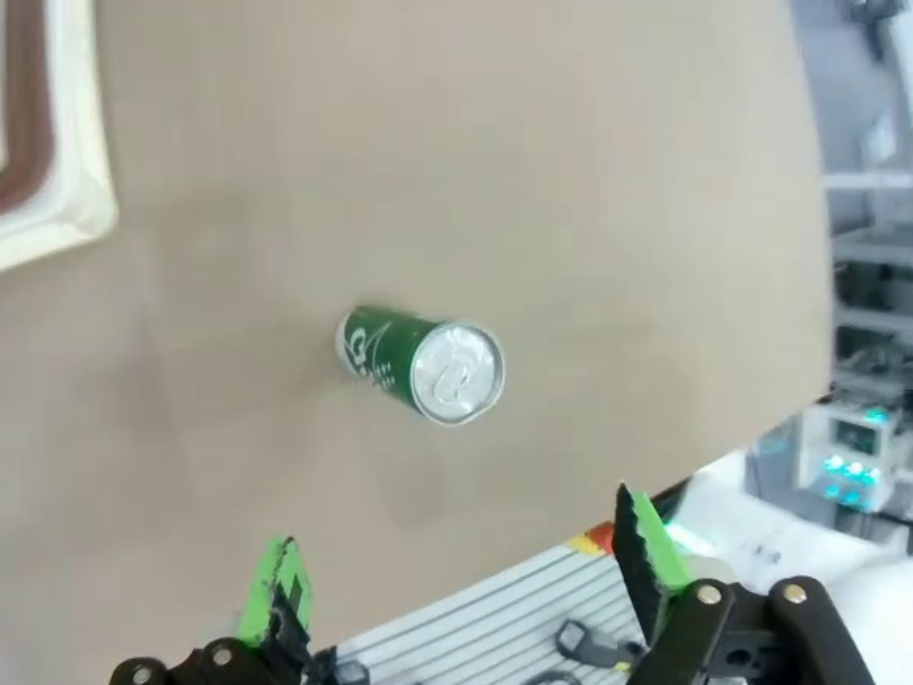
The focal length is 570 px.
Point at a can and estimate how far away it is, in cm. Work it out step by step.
Location: (439, 365)
Opposite edges: (411, 405), (427, 319)
Span in pixels = √((427 - 411)² + (405 - 319)²) = 87 px
Real span ≈ 4.4 cm
Distance = focal length · real span / span in pixels = 570 · 4.4 / 87 = 28.8 cm
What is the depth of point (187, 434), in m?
0.351
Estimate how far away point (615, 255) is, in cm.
47.1
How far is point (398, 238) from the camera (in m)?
0.386
